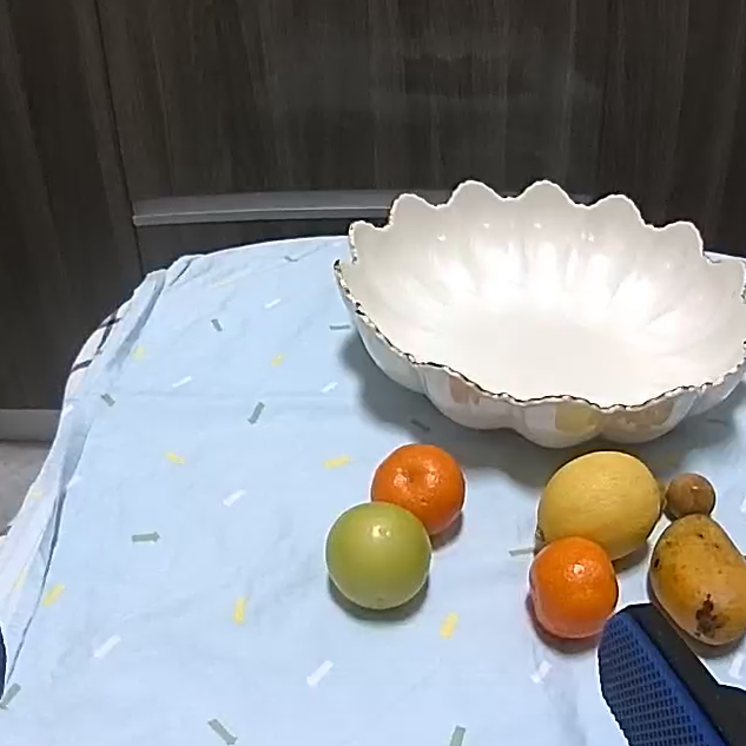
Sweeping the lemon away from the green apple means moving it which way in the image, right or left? right
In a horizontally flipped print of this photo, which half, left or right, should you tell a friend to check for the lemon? left
